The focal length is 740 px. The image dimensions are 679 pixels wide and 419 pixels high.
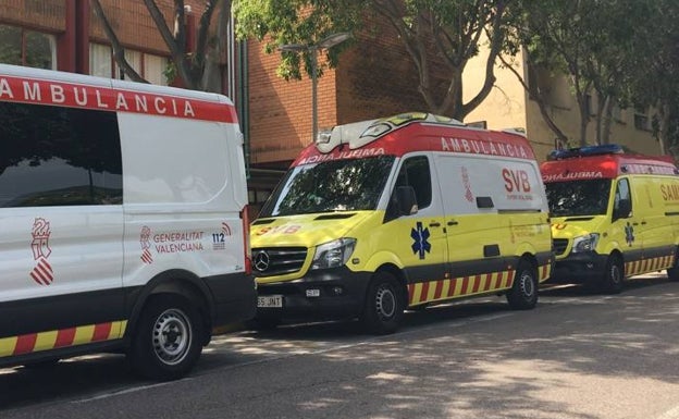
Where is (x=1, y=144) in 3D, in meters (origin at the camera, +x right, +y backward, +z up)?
(-2.66, -5.83, 0.51)

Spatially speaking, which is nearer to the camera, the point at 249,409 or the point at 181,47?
the point at 249,409

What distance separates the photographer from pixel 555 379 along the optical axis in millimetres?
6641

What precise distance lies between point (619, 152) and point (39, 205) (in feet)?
40.0

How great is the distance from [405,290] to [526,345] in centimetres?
182

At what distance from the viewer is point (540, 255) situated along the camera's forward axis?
40.6 ft

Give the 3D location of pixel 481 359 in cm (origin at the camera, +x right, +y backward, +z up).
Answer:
(146, -760, -154)

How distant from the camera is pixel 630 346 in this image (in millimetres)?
8219

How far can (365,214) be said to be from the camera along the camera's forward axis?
30.2ft

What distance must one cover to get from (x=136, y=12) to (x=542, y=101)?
11588mm

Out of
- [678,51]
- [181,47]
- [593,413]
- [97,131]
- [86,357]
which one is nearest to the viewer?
[593,413]

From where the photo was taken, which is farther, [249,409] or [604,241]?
[604,241]

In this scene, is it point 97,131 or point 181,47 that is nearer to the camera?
point 97,131

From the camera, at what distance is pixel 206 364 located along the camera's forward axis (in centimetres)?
795

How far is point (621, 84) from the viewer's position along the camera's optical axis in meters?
20.9

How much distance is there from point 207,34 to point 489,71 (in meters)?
6.54

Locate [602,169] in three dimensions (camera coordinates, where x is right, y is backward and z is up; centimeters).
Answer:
(520, -1466, 80)

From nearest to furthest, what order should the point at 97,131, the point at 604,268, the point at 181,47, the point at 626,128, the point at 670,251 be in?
1. the point at 97,131
2. the point at 181,47
3. the point at 604,268
4. the point at 670,251
5. the point at 626,128

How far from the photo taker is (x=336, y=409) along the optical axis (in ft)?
18.6

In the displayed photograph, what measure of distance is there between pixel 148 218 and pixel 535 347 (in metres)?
4.43

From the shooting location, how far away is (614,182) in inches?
567

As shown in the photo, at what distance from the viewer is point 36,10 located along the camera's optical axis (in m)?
15.5

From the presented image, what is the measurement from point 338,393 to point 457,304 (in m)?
7.81
